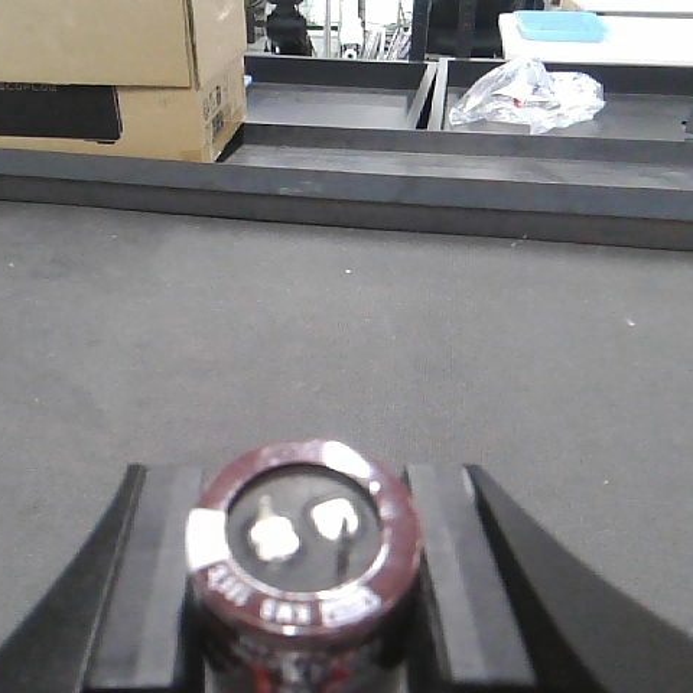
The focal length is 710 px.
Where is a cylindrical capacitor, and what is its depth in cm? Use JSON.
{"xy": [303, 555], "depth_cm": 9.0}
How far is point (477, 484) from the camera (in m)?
0.10
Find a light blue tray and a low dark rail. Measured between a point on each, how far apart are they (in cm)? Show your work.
Light blue tray: pixel (559, 26), depth ≈ 212.4 cm
Low dark rail: pixel (318, 179), depth ≈ 88.4 cm
Offset in the image plane ≈ 101.9 cm
Depth offset = 212.4 − 88.4 = 124.0 cm
Distance = √(offset in the image plane² + depth offset²) = √(101.9² + 124.0²) = 160.5 cm
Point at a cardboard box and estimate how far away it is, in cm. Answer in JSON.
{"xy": [45, 65], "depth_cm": 87.4}
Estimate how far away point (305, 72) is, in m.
1.70
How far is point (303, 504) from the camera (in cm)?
9.5
